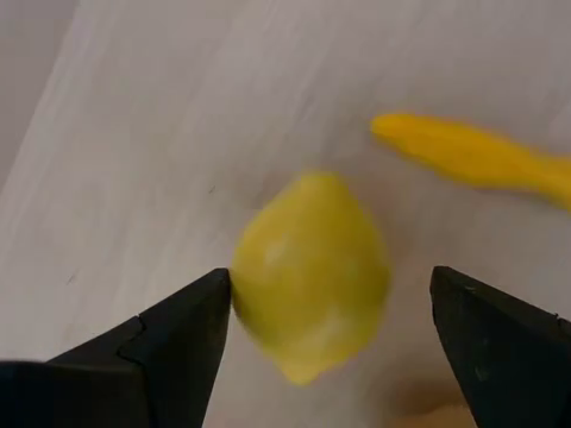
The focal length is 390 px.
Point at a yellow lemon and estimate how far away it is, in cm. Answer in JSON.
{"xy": [309, 271], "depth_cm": 9.7}
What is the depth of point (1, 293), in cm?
14.5
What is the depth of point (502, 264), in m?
0.118
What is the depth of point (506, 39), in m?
0.104
